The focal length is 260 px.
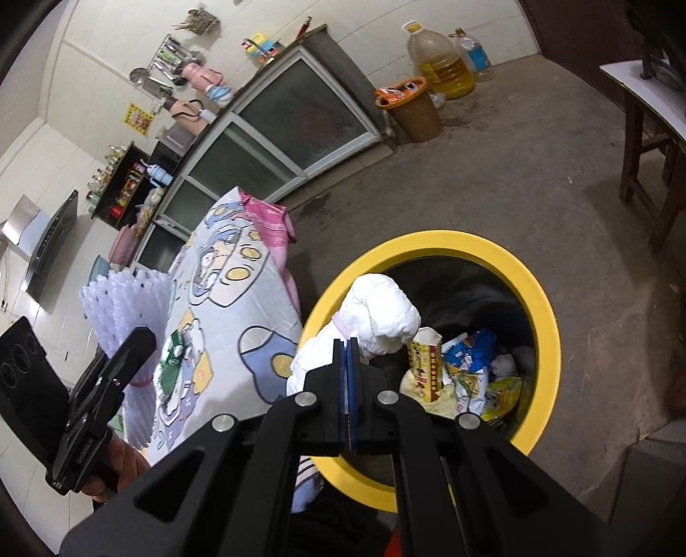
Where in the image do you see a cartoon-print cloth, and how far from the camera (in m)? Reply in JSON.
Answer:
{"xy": [223, 309], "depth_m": 0.405}

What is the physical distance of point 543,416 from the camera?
12.8cm

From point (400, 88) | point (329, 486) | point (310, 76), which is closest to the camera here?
point (329, 486)

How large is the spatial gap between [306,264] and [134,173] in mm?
2149

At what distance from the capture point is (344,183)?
139.5 centimetres

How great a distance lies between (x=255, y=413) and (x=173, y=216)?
2030 mm

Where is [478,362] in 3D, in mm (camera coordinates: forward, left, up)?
(347, -203, -126)

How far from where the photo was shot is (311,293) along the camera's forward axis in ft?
3.806

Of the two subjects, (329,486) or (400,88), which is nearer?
(329,486)

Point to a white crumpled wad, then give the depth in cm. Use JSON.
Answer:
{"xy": [380, 319], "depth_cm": 12.8}

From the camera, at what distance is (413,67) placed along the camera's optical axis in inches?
46.86

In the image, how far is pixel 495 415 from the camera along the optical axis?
0.967ft

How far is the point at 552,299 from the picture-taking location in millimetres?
531

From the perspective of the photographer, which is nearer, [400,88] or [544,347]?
[544,347]

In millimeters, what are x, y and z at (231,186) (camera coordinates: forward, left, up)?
(1465, 698, 575)

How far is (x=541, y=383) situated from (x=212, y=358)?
399 mm

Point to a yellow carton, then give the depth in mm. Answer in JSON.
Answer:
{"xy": [424, 364], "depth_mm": 369}

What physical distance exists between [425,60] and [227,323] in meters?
1.544

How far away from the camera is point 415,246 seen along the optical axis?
0.275 metres

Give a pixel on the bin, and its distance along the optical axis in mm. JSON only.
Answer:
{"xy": [545, 325], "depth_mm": 157}

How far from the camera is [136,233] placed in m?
1.759
